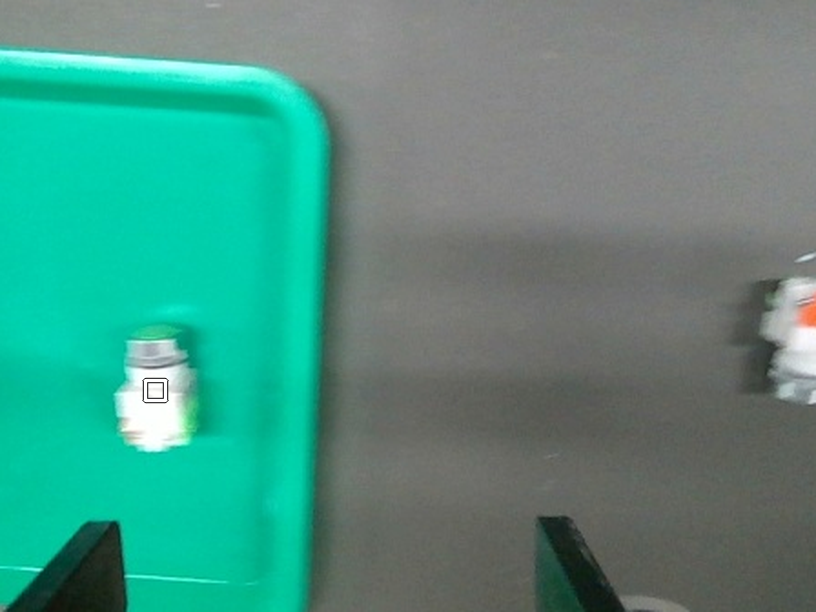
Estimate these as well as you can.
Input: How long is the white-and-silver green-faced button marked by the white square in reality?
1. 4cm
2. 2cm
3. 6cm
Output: 3
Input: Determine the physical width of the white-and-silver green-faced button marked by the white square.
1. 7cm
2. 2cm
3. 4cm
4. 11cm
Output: 3
